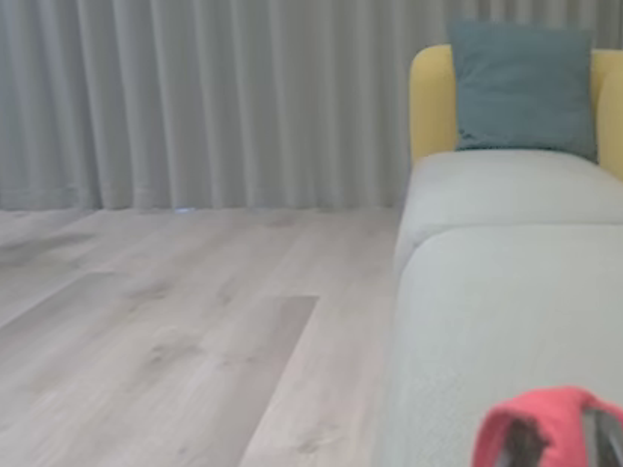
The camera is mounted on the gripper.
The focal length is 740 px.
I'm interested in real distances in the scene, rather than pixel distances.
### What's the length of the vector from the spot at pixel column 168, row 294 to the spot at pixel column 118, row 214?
1.34 metres.

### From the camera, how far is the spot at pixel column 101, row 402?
1.57 metres.

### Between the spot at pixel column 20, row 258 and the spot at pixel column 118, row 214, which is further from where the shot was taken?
The spot at pixel column 118, row 214.

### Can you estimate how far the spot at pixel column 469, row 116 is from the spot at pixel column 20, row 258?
1.55 metres.

